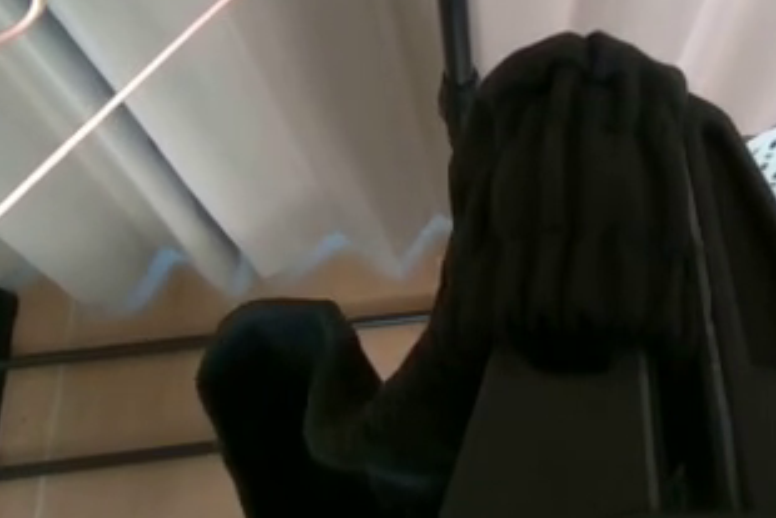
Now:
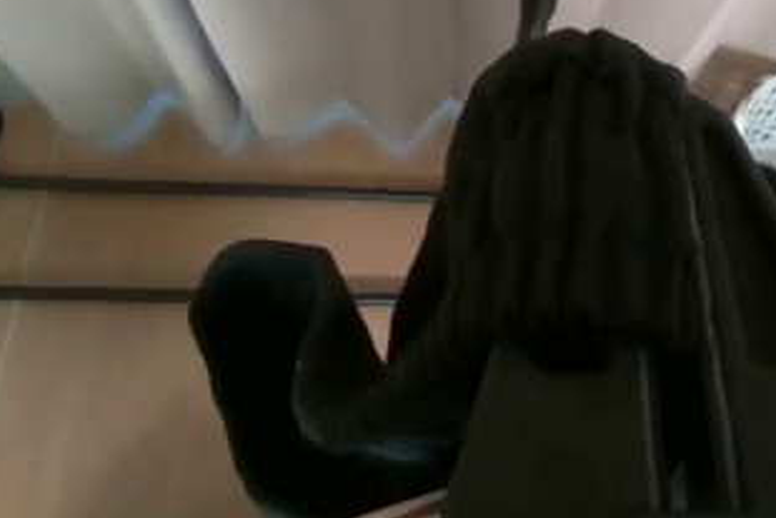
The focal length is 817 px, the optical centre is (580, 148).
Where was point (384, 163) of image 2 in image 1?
[381, 288]
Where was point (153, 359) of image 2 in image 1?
[181, 513]
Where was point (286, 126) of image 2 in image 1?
[284, 264]
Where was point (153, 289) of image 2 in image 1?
[175, 445]
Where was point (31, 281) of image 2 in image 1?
[56, 455]
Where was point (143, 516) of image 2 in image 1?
out of view
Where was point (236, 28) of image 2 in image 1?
[221, 187]
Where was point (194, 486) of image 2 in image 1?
out of view
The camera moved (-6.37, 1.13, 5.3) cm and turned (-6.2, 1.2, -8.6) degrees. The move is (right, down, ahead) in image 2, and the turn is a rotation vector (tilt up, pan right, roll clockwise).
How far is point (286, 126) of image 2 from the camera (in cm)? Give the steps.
Same point in image 1: (284, 264)
Lens distortion: small
Corrected for the turn = (284, 264) rotated by (6.2, -1.2, 8.6) degrees = (259, 129)
Disparity in x = 259 - 286 = -27 px
Pixels from centre = 259 - 580 = -321 px
Depth = (focal length × move right - pixels from centre × move ahead) / disparity = (817 × (-6.37) - (-321) × 5.3) / (-27) = (-5204.29 - (-1701.3)) / (-27) = -3502.99 / (-27) = 129.7 cm
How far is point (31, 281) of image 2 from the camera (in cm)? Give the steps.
Same point in image 1: (56, 455)
Lens distortion: too large to triangulate
Depth ≈ 117.5 cm
